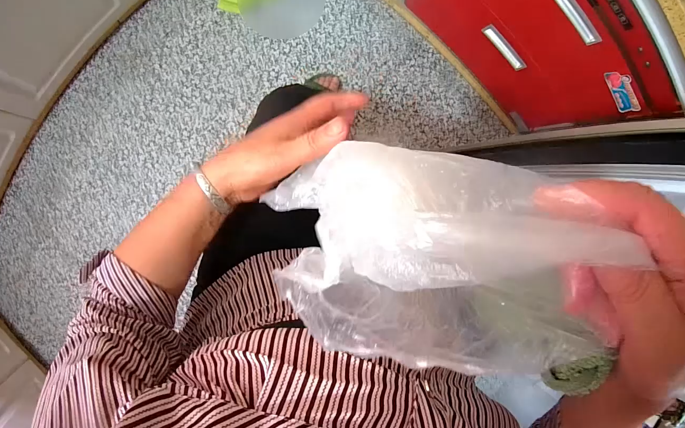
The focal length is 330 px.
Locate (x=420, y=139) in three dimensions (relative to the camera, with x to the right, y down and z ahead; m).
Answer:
(0.231, -0.224, 0.941)

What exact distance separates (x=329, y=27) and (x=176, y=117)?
0.510 m

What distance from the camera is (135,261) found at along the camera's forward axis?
0.254 metres

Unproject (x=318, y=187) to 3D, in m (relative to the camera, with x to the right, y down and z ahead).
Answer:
(-0.020, -0.022, 0.270)

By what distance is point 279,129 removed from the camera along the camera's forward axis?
0.918 feet

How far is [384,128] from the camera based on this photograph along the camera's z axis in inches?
36.34

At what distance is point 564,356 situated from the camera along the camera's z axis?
11.8cm

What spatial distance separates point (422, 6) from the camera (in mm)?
776

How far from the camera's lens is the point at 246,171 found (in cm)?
26.8

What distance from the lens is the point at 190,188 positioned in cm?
26.9

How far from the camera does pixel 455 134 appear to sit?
967 mm

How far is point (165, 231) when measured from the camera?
262 mm

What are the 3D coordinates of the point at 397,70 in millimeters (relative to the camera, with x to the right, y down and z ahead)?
(164, -436, 913)
